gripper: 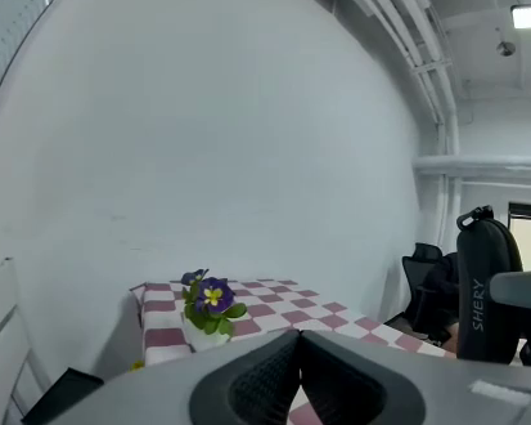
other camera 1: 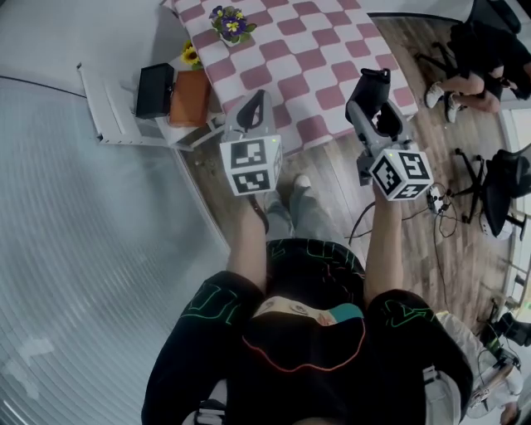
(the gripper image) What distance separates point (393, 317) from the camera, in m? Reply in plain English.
1.79 meters from the camera.
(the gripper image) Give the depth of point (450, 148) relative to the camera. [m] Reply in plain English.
Roughly 1.63 meters from the viewpoint.
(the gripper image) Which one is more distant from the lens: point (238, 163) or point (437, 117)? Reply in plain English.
Point (437, 117), by depth.
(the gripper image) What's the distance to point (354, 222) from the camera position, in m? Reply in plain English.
Depth: 1.22 meters.
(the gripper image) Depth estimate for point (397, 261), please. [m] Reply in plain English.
The camera is 1.68 meters from point (397, 261).
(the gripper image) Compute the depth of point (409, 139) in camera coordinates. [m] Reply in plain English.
I'd say 1.73 meters.
